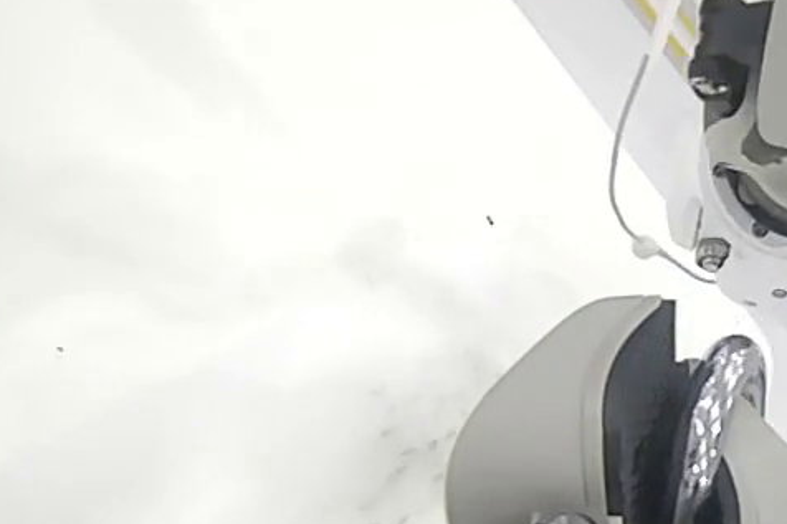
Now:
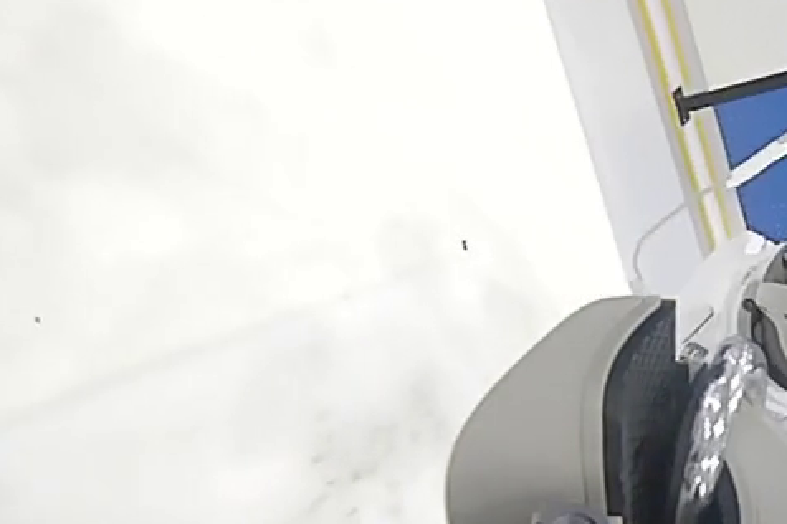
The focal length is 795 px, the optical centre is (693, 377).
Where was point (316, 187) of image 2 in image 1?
[311, 193]
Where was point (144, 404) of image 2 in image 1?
[187, 407]
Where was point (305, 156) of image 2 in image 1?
[291, 167]
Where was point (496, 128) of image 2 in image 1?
[489, 112]
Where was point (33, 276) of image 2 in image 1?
[47, 311]
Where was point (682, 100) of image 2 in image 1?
hidden
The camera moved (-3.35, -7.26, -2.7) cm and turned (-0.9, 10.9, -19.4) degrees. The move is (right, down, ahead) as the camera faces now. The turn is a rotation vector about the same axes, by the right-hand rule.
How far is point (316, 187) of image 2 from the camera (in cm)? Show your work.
In image 1: (311, 193)
Lens distortion: small
Corrected for the turn = (311, 193) rotated by (0.9, -10.9, 19.4) degrees = (204, 1)
Parallax in y = 1 - 187 = -186 px
Pixels from centre = 1 - 377 = -376 px
Depth = (focal length · move down - pixels from centre · move ahead) / parallax = (795 · (-7.26) - (-376) · (-2.7)) / (-186) = (-5771.7 - 1015.2) / (-186) = -6786.9 / (-186) = 36.5 cm
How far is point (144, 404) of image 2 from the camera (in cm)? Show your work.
In image 1: (187, 407)
Lens distortion: too large to triangulate
Estimated depth ≈ 26.8 cm
